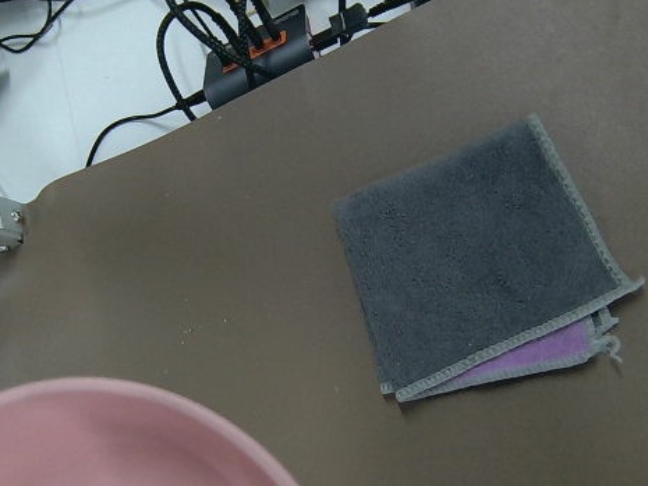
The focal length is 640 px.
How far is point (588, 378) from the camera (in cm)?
32.3
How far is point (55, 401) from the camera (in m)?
0.176
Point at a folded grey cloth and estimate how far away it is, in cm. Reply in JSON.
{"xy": [481, 254], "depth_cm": 34.1}
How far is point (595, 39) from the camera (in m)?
0.339
